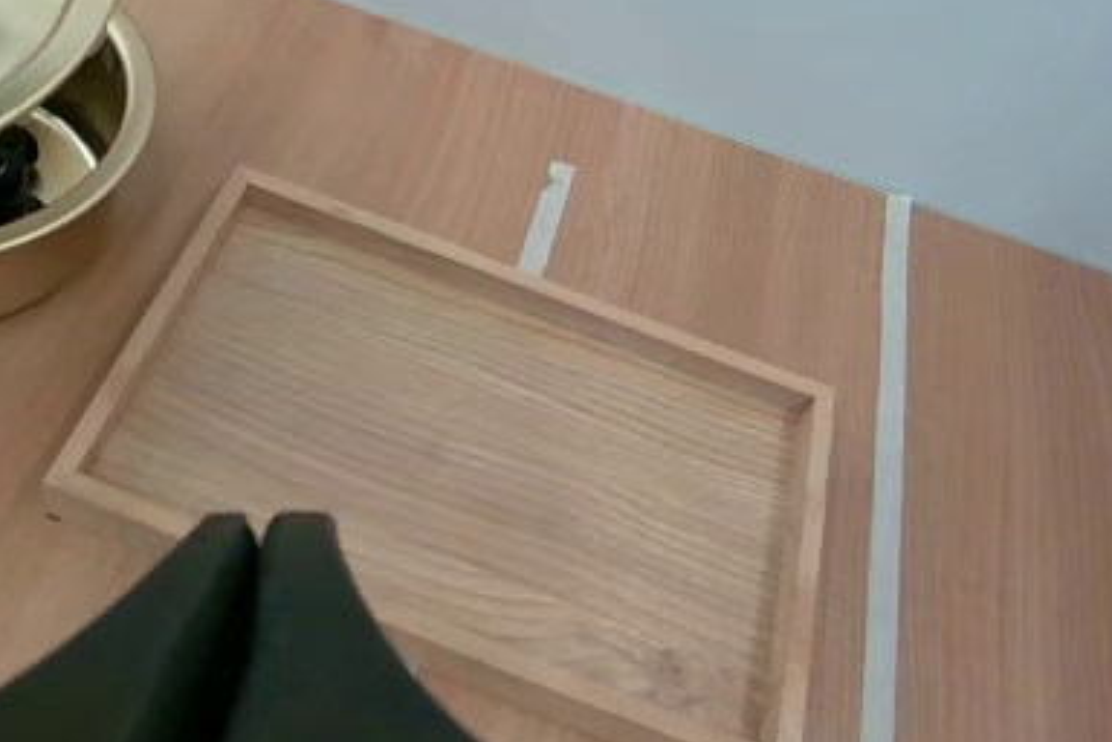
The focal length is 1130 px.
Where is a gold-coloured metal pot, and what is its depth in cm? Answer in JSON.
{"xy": [91, 128], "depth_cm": 42.8}
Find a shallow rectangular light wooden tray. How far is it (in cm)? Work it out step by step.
Position in the image: (569, 491)
Endpoints: (139, 326), (813, 604)
Size in pixels = √((813 − 139)² + (604 − 326)²) = 729 px
True size ≈ 25.8 cm
Distance from the camera = focal length × true size / size in pixels = 1130 × 25.8 / 729 = 40.0 cm
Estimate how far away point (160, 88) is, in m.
0.522
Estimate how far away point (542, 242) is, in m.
0.502
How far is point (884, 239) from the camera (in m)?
0.536
